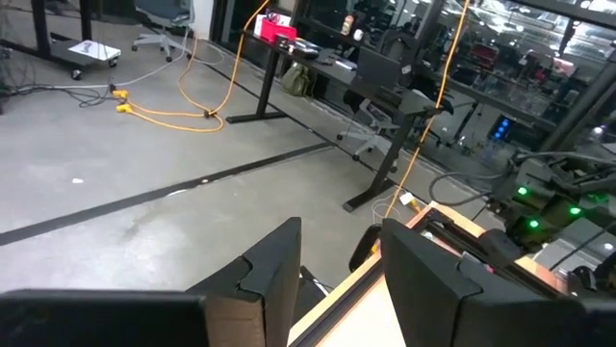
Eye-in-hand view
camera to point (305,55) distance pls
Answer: ~7.7 feet.
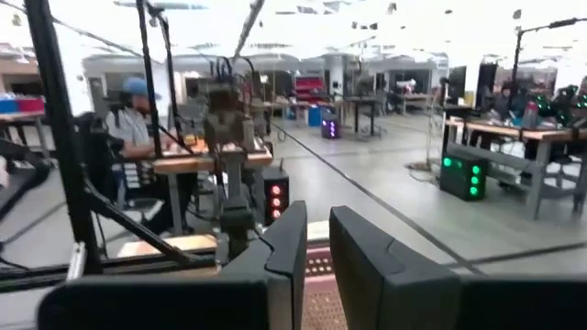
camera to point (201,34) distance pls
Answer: ~15.5 feet.
